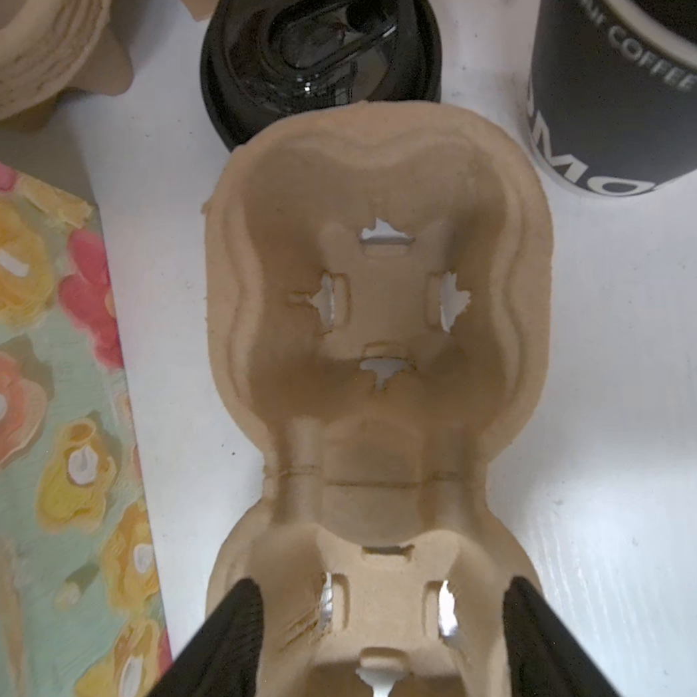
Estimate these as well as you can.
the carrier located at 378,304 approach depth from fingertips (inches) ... 3.8
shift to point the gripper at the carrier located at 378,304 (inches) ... right by 0.0 / up by 1.1
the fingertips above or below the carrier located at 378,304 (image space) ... below
